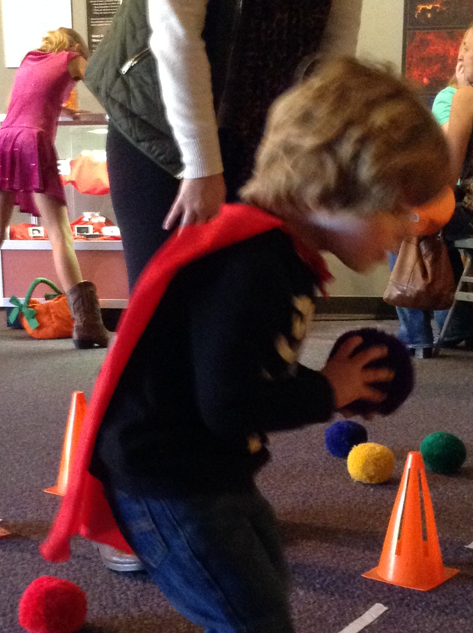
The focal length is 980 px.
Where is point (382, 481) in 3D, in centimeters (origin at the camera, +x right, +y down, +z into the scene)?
(34, 39, 228)

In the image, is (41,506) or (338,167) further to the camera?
(41,506)

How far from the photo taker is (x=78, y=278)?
14.1 feet

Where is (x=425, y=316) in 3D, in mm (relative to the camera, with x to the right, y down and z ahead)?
(734, 2, 3853)

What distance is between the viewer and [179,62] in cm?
137

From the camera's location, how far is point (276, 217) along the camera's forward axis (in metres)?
1.03

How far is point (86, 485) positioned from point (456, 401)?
86.2 inches

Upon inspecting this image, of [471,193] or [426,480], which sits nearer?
[426,480]

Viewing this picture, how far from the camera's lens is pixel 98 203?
5199 millimetres

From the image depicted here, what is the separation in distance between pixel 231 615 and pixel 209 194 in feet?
2.01

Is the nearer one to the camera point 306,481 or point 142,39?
point 142,39

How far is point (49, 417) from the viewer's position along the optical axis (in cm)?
293

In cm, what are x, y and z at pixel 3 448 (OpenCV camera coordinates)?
(-62, 35, 260)

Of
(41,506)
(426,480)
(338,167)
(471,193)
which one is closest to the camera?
(338,167)

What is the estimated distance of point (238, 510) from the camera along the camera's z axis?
41.3 inches

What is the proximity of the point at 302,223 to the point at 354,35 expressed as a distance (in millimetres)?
665

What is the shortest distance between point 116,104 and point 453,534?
106 centimetres

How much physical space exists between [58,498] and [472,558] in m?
0.92

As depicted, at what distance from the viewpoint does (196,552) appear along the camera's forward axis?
40.0 inches

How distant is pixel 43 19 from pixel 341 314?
225cm

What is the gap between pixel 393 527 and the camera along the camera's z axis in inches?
67.9

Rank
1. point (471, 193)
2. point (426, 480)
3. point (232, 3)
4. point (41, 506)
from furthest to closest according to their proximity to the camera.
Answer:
point (471, 193)
point (41, 506)
point (426, 480)
point (232, 3)

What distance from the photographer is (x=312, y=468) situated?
2.41 meters
